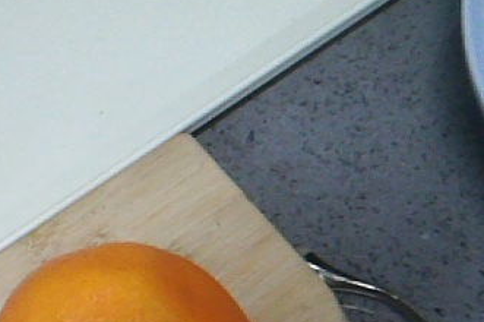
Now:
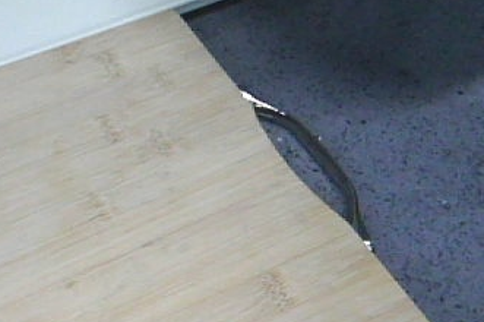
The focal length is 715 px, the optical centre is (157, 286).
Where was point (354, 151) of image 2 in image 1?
out of view
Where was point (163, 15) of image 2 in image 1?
[169, 146]
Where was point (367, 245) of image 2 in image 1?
out of view
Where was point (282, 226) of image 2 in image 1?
out of view
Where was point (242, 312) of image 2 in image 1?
out of view
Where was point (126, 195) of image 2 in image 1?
out of view
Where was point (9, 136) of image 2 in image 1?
out of view
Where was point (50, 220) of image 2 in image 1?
out of view
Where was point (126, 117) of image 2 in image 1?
out of view
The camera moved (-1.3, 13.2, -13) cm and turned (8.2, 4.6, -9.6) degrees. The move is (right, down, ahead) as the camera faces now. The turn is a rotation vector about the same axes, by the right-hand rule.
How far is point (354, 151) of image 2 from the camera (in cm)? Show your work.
Same point in image 1: out of view, so can't triangulate
Depth by eye ≈ 36.2 cm
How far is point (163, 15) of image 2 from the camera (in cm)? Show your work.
Same point in image 1: (169, 146)
Lens distortion: small
Corrected for the turn = (169, 146) rotated by (-8.2, -4.6, 9.6) degrees = (126, 249)
Shift in y = 249 - 15 = 234 px
Pixels from centre = 249 - 286 = -37 px
Depth = (focal length · move down - pixels from centre · move ahead) / shift = (715 · 13.2 - (-37) · (-13)) / 234 = (9438 - 481) / 234 = 8957 / 234 = 38.3 cm
